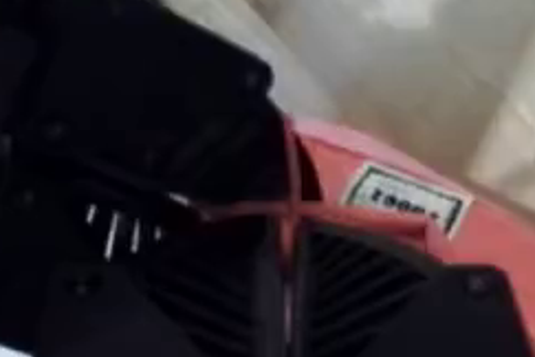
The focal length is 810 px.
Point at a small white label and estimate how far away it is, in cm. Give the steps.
Location: (386, 188)
Edges: (353, 182), (462, 215)
Size in pixels = √((462 - 353)² + (215 - 182)²) = 114 px
True size ≈ 3.4 cm
Distance from the camera = focal length · true size / size in pixels = 810 · 3.4 / 114 = 24.2 cm
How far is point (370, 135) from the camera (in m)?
0.285
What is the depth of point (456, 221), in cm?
23.7
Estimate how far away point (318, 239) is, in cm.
17.5
